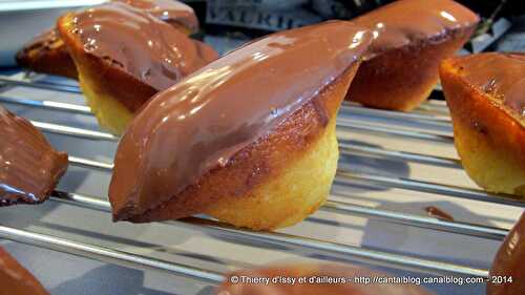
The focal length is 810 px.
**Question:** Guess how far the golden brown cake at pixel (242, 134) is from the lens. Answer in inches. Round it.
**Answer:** 6

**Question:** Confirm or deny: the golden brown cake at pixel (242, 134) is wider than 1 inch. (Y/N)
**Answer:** Y

